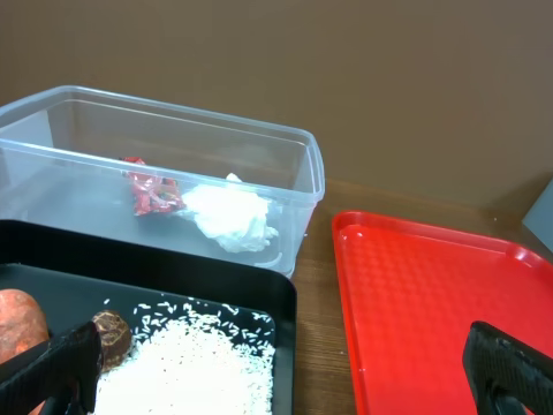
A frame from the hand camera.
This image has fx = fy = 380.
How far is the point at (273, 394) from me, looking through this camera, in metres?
0.266 metres
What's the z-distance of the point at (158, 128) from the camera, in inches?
19.0 inches
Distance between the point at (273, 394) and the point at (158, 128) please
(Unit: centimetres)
35.1 centimetres
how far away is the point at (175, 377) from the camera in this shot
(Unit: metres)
0.265 metres
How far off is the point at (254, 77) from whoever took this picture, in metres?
0.560 metres
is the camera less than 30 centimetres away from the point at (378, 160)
no
